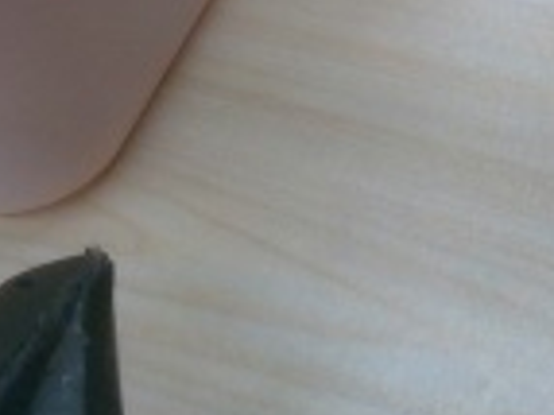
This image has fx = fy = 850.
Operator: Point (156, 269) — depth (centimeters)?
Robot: 14.1
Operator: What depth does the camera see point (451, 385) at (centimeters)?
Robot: 12.4
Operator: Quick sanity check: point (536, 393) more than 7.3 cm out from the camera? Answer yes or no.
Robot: yes
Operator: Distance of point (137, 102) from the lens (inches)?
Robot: 6.0
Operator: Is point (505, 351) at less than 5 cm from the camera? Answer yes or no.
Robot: no
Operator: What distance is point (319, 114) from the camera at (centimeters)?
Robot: 15.3
